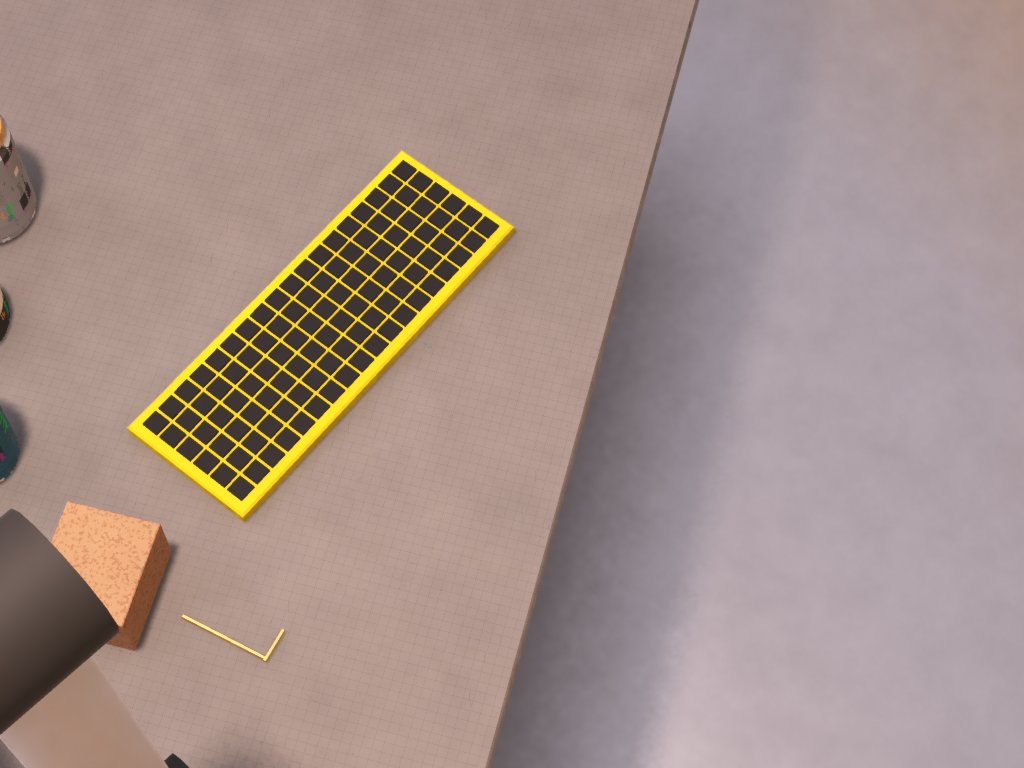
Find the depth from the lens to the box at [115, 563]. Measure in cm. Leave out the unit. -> 141
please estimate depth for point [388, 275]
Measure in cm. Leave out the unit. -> 158
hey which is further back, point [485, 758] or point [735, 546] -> point [735, 546]
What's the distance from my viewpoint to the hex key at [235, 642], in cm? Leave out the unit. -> 144
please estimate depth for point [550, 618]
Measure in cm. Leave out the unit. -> 211
